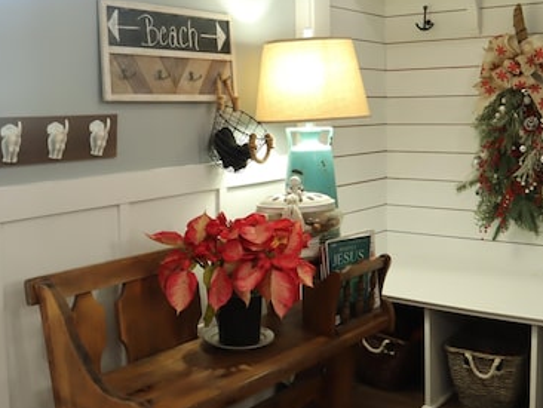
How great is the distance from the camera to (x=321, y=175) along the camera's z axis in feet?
8.91

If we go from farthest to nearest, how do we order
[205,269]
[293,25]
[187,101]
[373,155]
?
[373,155] > [293,25] > [187,101] > [205,269]

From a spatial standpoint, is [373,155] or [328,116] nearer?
[328,116]

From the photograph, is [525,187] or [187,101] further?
[525,187]

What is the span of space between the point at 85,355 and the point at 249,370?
420 millimetres

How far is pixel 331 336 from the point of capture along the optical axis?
233 centimetres

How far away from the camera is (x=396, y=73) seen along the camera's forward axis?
142 inches

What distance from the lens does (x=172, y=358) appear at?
216cm

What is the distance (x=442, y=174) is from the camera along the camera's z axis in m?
3.52

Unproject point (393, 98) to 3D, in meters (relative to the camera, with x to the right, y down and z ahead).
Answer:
(0.57, -0.49, 3.62)

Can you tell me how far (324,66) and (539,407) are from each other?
1399 millimetres

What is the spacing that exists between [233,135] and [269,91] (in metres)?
0.19

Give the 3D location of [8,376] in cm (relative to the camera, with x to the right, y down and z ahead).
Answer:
(-69, 45, 206)

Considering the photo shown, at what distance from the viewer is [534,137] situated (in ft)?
10.2

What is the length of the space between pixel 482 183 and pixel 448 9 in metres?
0.78

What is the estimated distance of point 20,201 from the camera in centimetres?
203

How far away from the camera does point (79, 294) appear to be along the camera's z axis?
2.11 metres

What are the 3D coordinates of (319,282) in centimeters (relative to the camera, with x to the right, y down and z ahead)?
(14, 23, 235)

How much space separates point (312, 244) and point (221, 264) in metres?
0.44

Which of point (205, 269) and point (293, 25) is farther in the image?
point (293, 25)

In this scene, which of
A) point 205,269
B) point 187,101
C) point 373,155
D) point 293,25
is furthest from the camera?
point 373,155

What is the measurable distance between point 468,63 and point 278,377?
1.88m

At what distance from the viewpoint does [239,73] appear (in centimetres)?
275
